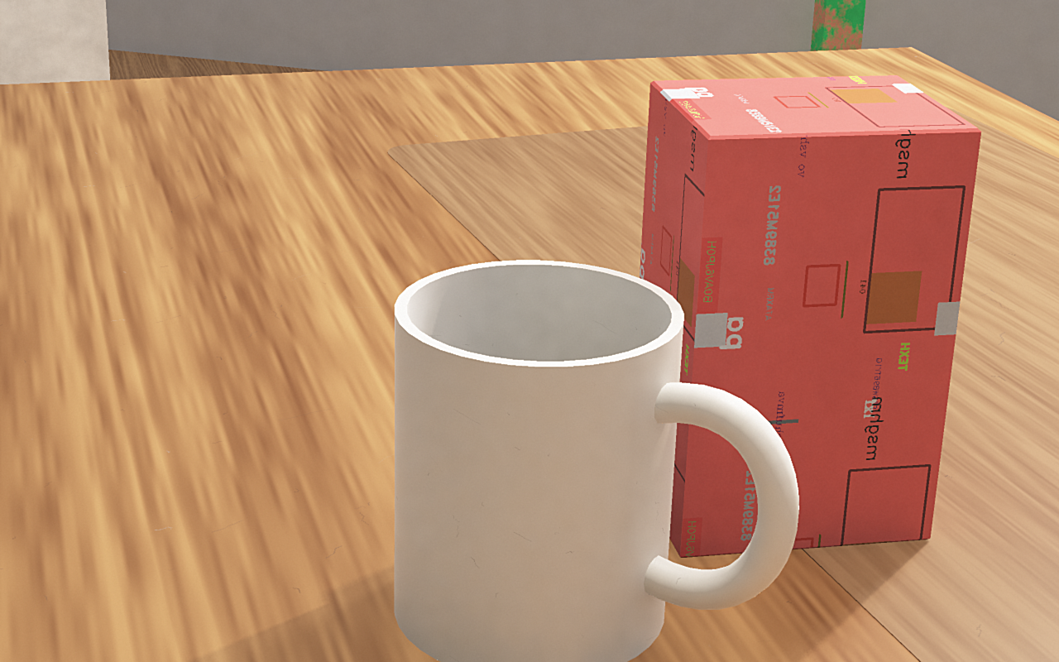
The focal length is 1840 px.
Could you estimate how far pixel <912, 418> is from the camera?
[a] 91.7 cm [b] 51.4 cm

[b] 51.4 cm

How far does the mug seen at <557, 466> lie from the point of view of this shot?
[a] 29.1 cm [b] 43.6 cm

[b] 43.6 cm

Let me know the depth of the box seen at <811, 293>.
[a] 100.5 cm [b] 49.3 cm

[b] 49.3 cm

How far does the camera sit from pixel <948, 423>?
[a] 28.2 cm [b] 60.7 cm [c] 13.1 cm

[b] 60.7 cm

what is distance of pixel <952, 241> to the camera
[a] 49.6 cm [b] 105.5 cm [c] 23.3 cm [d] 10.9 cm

[a] 49.6 cm

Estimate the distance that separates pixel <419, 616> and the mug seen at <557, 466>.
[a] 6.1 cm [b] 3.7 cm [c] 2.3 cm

[a] 6.1 cm

